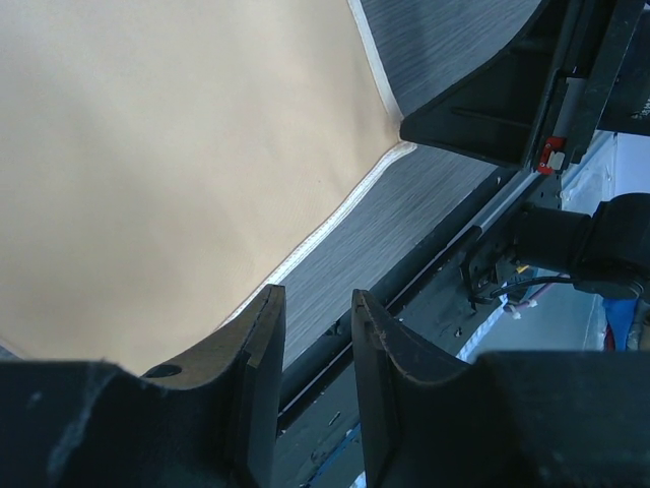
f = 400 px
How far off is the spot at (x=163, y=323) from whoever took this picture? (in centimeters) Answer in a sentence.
From where the picture was taken, the spot at (x=163, y=323) is about 20.2 centimeters away.
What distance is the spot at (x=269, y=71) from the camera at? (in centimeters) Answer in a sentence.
Along the camera's viewing axis, the spot at (x=269, y=71) is 21.1 centimeters out.
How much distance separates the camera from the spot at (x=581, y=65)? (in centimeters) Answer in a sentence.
The spot at (x=581, y=65) appears at a camera distance of 18.8 centimeters.
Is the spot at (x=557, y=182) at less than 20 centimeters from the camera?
no
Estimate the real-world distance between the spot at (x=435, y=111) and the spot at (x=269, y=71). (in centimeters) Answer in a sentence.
The segment joining the spot at (x=435, y=111) and the spot at (x=269, y=71) has a length of 10.2 centimeters.
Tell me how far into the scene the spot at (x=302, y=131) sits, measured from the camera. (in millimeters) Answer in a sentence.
From the viewpoint of this photo, the spot at (x=302, y=131) is 232 millimeters away.
